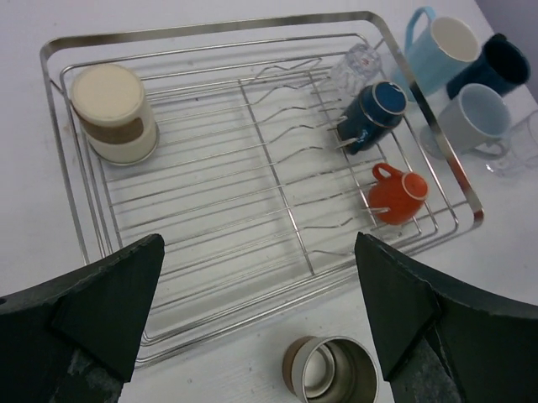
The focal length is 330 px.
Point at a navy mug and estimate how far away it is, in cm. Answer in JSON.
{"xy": [376, 111], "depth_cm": 39.1}
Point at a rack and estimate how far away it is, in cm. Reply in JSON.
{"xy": [253, 193], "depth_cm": 42.0}
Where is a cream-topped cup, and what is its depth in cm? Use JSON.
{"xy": [113, 108], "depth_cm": 29.5}
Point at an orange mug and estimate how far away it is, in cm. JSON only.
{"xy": [400, 192], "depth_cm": 39.1}
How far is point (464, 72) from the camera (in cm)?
54.0
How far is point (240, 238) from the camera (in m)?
0.400
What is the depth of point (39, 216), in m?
0.352
